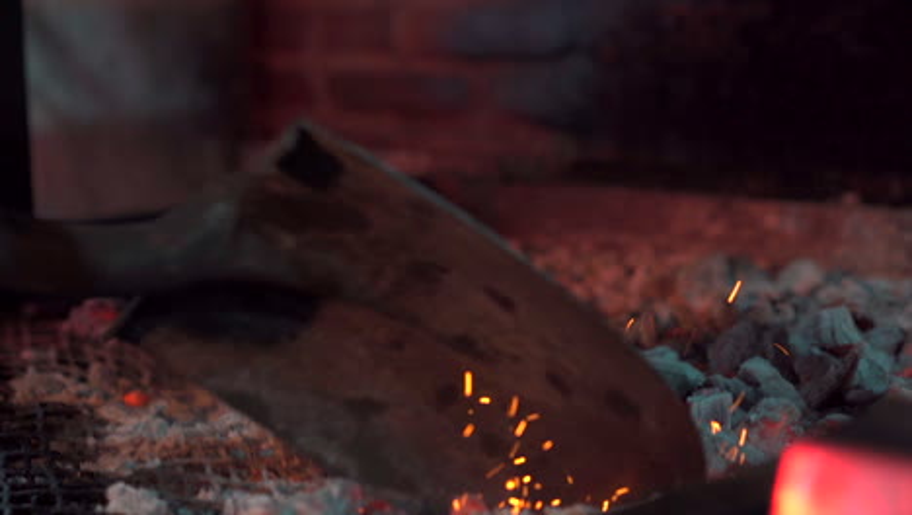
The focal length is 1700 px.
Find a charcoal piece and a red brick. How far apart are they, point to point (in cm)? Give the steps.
Charcoal piece: pixel (768, 381), depth: about 132.9 cm
Red brick: pixel (400, 92), depth: about 229.9 cm
Difference across the image: about 45.1 cm
Depth difference = 229.9 - 132.9 = 97.0 cm
Total distance = sqrt(difference across the image^2 + depth difference^2) = sqrt(45.1^2 + 97.0^2) = 107.0 cm
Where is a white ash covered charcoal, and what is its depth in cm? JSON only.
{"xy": [743, 346], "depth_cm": 140.4}
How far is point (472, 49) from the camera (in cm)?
221.0
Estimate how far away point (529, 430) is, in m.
1.204
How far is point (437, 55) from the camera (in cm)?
224.6
